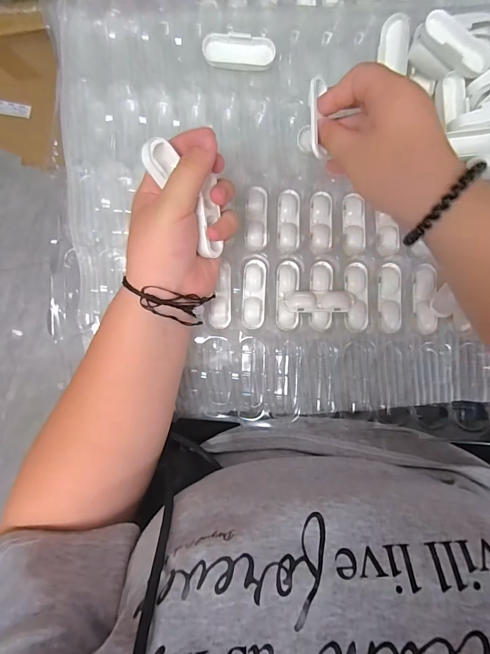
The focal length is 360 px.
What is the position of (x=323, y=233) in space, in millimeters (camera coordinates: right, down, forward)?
(74, -87, 336)

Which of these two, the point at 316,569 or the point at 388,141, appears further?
the point at 388,141

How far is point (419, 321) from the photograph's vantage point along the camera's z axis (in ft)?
1.058

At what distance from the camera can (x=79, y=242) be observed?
0.339 m

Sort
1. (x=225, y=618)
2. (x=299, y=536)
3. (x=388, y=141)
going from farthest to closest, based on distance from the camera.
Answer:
(x=388, y=141) > (x=299, y=536) > (x=225, y=618)

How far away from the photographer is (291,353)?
0.334 meters

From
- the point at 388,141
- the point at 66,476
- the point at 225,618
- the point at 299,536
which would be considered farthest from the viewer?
the point at 66,476

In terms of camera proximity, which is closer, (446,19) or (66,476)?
(66,476)

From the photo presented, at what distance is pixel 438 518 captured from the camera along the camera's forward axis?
199mm

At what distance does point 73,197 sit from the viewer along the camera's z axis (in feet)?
1.102

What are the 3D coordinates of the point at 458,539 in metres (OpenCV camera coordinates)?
(0.110, 0.110, 0.186)

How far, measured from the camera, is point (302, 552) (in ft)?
0.650

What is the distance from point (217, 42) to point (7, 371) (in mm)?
1135

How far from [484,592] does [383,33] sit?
0.432m

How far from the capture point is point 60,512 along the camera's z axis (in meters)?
0.272

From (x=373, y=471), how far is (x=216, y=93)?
363 mm

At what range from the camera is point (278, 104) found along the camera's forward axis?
35.1cm

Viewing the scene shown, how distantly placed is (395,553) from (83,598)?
0.599 feet

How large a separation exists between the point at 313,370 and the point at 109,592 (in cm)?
22.2

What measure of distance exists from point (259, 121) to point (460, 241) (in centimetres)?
22.0

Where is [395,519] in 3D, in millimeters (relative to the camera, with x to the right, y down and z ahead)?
(85, 108, 202)

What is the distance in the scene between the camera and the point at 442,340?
32.5 centimetres

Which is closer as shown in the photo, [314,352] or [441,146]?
[441,146]
